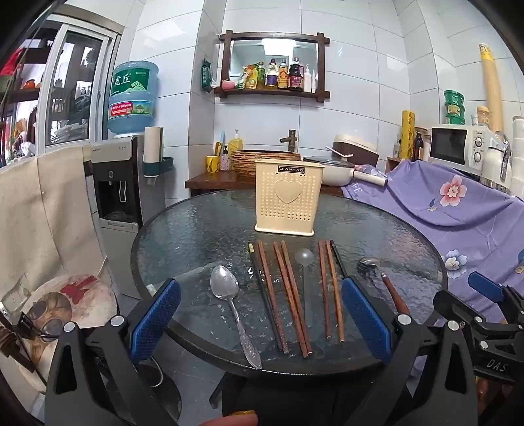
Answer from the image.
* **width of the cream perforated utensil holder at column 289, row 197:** 0.130 m
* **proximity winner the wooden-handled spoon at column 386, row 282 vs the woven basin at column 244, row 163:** the wooden-handled spoon
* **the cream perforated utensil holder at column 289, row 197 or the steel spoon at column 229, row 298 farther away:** the cream perforated utensil holder
